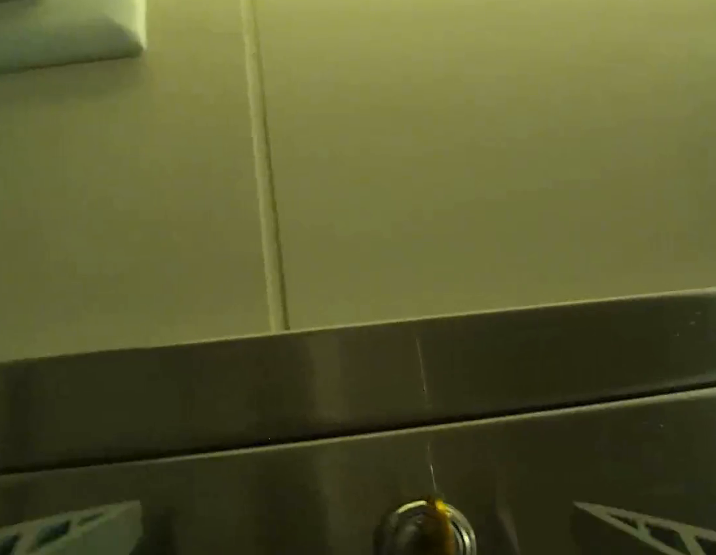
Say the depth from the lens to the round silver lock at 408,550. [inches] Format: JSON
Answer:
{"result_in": 5.3}
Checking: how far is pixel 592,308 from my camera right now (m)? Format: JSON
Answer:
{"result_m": 0.159}
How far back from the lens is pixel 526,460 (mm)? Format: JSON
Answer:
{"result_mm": 144}
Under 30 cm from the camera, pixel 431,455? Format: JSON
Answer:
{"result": true}
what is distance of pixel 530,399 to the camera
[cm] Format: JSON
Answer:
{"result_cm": 14.9}
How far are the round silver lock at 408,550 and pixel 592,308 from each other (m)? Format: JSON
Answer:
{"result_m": 0.075}
